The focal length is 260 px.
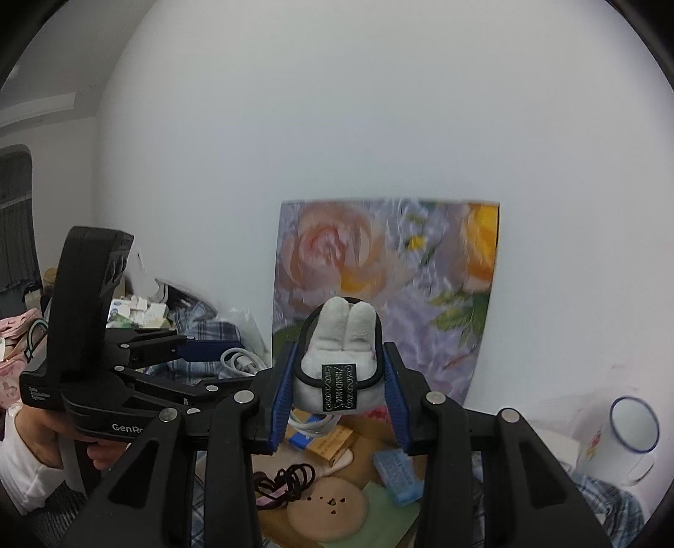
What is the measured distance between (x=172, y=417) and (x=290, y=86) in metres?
0.439

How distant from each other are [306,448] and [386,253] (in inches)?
9.39

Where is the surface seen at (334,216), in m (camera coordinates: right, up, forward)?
(-0.002, 0.082, 0.319)

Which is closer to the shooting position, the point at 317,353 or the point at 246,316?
the point at 317,353

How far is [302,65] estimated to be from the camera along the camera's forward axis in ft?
0.989

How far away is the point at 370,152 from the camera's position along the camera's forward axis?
295mm

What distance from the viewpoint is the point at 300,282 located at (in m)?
0.354

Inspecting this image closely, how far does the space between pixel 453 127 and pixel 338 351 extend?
27.8 cm

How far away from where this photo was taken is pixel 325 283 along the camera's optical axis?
1.085 feet

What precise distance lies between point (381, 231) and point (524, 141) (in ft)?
0.675

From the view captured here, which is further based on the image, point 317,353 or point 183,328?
point 183,328

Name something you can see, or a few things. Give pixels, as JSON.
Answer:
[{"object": "plush rabbit hair tie", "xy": [343, 350]}]

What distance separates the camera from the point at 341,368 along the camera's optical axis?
97 mm

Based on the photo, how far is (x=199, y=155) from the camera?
47.0 cm

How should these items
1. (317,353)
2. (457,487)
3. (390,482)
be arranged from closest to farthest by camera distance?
(457,487)
(317,353)
(390,482)

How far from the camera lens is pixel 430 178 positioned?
269mm

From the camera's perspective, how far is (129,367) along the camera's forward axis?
12.0cm

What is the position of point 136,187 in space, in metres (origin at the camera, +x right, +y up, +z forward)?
(-0.751, 0.351, 0.709)
